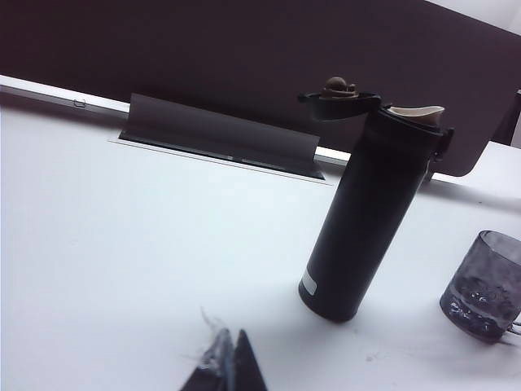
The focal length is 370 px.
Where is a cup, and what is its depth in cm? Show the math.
Location: (480, 300)
Opposite edges: (480, 232), (480, 339)
Apparent size = 339 - 232 = 107 px
Real size ~ 11.5 cm
Depth = focal length * real size / apparent size = 370 * 11.5 / 107 = 39.8 cm
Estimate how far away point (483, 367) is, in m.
0.37
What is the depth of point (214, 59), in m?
0.67
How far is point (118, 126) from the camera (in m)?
0.66
